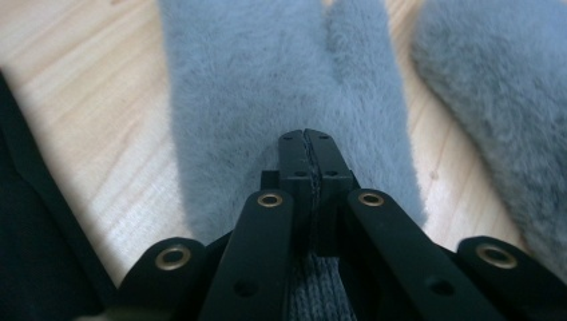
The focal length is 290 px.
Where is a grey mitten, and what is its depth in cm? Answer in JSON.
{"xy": [282, 66], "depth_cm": 13.3}
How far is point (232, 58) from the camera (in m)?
0.132
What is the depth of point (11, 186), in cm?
11.0
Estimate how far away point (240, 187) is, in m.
0.110
